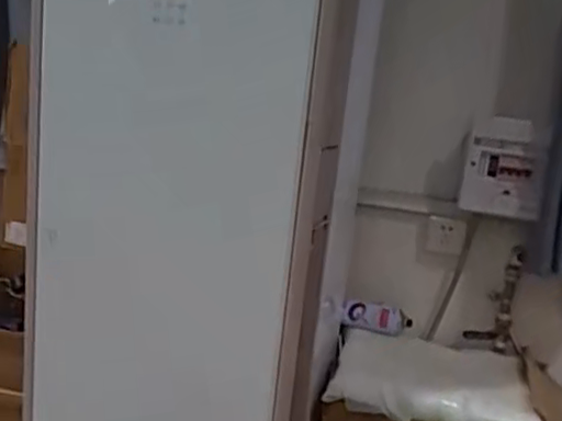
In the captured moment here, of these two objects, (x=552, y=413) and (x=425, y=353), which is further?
(x=425, y=353)

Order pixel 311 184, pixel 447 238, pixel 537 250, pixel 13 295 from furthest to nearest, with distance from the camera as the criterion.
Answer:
pixel 13 295, pixel 447 238, pixel 537 250, pixel 311 184

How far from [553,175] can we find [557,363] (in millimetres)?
435

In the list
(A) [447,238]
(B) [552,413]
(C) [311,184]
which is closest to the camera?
(C) [311,184]

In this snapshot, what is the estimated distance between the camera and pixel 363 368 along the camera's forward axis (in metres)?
1.466

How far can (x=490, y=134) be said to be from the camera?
145.8 cm

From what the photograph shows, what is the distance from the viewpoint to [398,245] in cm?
163.1

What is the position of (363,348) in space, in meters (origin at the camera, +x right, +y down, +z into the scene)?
(0.184, 0.306, 1.553)

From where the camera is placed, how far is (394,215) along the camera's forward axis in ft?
5.205

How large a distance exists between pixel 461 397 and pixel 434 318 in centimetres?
30.7

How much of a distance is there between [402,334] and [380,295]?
5.39 inches

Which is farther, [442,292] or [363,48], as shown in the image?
[442,292]

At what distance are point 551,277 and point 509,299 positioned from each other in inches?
5.62

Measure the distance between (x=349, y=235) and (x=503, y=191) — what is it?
0.358 meters

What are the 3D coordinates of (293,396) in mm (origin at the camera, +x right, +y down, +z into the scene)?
(26, 382, 1432)

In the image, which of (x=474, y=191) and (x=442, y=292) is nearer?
(x=474, y=191)

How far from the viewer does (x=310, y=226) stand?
1.201 metres

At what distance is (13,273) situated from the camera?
195.9 cm

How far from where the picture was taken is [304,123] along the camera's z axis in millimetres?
1244

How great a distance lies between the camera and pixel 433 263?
1.656 m

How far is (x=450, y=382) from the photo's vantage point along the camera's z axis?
143.1 cm

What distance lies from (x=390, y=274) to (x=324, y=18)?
750mm

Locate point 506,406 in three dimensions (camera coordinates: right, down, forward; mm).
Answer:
(425, 369, 1320)
